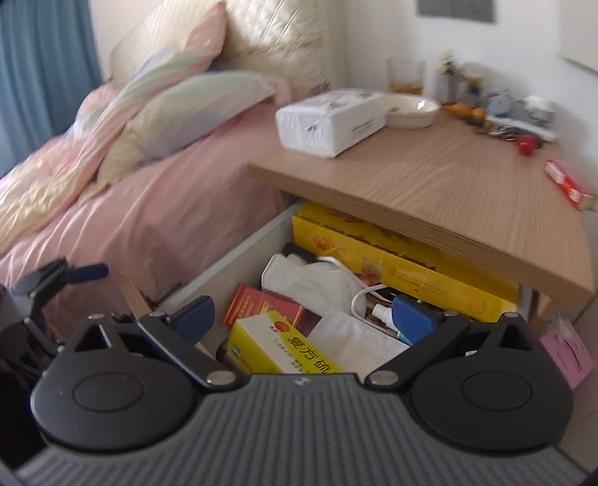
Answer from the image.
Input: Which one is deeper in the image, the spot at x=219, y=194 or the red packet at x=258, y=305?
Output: spot at x=219, y=194
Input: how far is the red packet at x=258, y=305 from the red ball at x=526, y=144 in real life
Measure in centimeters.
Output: 42.9
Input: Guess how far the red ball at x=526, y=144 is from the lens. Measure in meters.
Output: 0.287
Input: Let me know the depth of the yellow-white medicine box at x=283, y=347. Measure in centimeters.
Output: 23.1
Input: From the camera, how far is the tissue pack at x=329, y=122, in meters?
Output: 0.290
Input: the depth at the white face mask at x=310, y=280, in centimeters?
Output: 31.3
